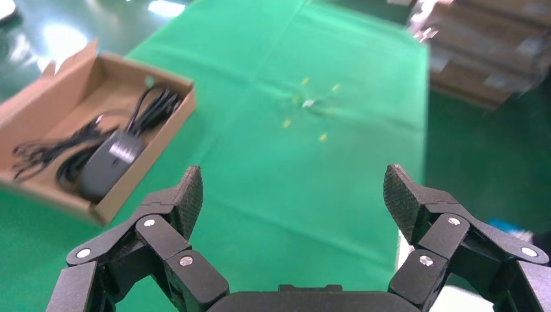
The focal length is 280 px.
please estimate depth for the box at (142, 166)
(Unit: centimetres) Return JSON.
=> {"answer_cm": 38.6}
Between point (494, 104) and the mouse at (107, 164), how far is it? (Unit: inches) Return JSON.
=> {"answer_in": 80.9}
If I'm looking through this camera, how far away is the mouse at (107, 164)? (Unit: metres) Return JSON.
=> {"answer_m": 0.354}
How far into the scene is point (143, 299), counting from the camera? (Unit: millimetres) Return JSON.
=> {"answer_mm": 311}
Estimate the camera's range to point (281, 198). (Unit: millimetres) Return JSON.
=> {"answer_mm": 399}
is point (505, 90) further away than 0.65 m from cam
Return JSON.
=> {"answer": true}
